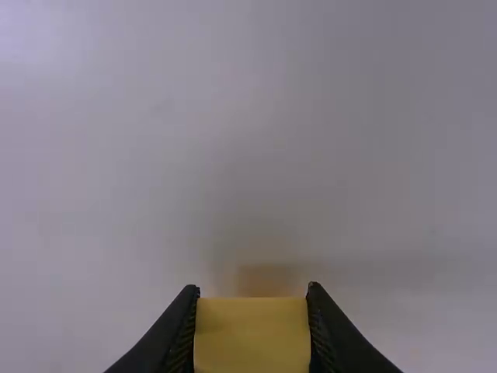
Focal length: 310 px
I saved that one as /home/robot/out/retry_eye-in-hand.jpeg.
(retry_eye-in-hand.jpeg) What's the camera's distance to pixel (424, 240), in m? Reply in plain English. The camera is 0.094 meters from pixel (424, 240).
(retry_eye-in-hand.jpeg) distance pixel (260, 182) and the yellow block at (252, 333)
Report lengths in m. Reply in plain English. 0.044 meters or so.
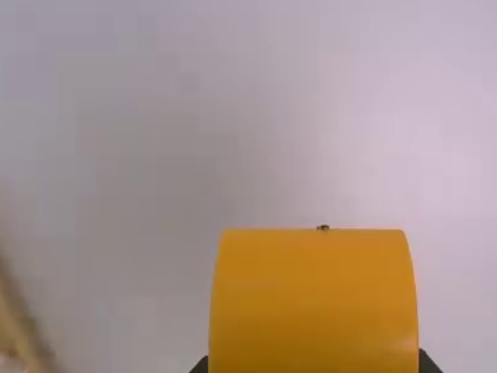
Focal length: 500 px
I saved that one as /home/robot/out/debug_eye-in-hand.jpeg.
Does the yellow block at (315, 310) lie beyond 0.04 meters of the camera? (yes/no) Yes
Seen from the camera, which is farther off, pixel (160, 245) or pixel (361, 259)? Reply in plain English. That would be pixel (160, 245).
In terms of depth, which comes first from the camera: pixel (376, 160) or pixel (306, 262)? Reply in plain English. It's pixel (306, 262).
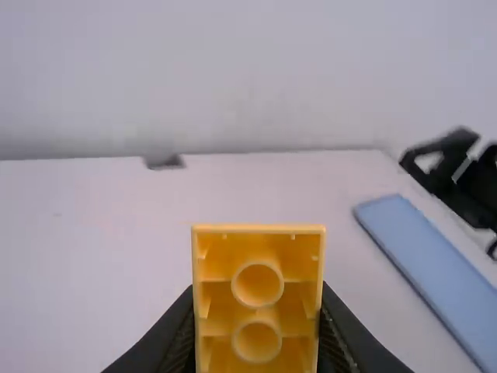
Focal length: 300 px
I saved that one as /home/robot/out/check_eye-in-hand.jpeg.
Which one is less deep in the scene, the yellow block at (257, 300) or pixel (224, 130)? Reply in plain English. The yellow block at (257, 300), it seems.
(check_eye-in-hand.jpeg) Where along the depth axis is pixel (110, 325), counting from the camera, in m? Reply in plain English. 0.287 meters from the camera.
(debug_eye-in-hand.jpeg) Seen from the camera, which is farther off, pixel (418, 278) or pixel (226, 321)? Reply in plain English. My answer is pixel (418, 278).
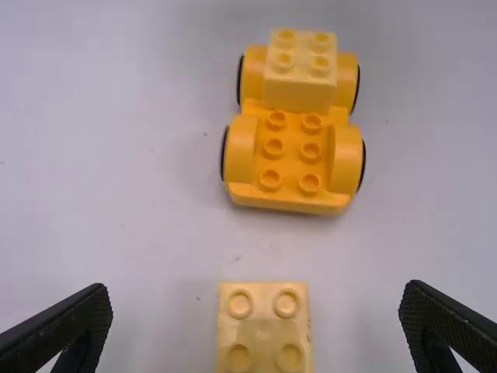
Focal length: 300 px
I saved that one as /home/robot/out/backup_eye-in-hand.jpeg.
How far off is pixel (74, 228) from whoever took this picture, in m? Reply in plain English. Looks like 0.139 meters.
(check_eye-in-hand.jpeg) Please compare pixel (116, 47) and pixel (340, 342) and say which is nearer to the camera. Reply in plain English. Looks like pixel (340, 342).
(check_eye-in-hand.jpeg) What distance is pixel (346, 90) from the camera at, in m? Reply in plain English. I'd estimate 0.681 meters.
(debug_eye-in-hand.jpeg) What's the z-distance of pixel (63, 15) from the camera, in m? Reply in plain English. It's 0.211 meters away.
